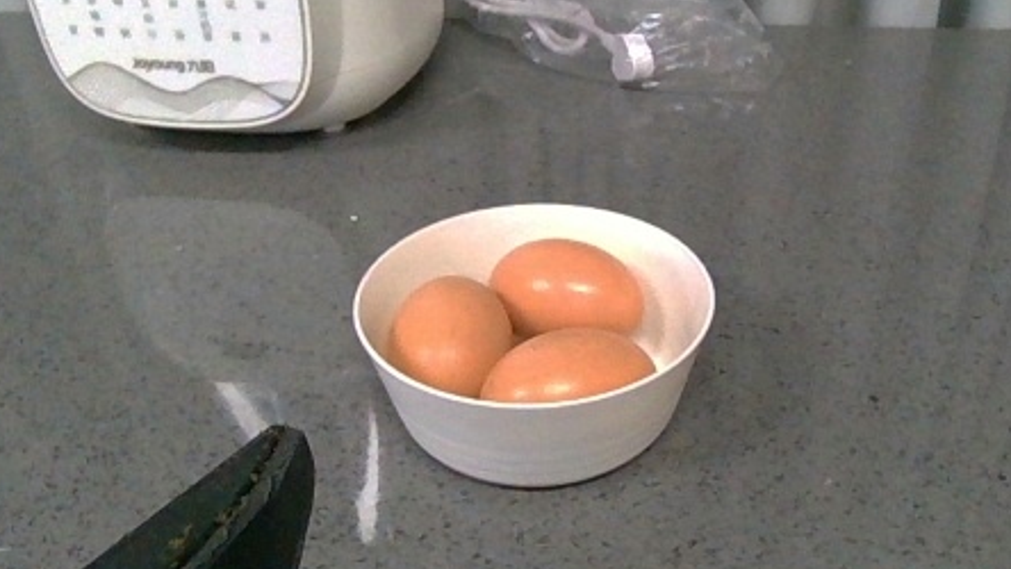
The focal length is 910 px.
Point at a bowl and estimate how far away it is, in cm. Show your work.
Position in the image: (574, 440)
Edge pixels: (363, 344), (700, 344)
Apparent size = 700 - 363 = 337 px
Actual size ~ 10.9 cm
Distance from the camera = focal length * actual size / apparent size = 910 * 10.9 / 337 = 29.4 cm
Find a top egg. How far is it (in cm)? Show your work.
Position in the image: (554, 283)
Edge pixels: (493, 287), (636, 284)
Apparent size = sqrt((636 - 493)**2 + (287 - 284)**2) = 143 px
Actual size ~ 5.2 cm
Distance from the camera = focal length * actual size / apparent size = 910 * 5.2 / 143 = 33.1 cm
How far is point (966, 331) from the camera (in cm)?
36.4
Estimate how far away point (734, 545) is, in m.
0.269
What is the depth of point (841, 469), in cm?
29.6
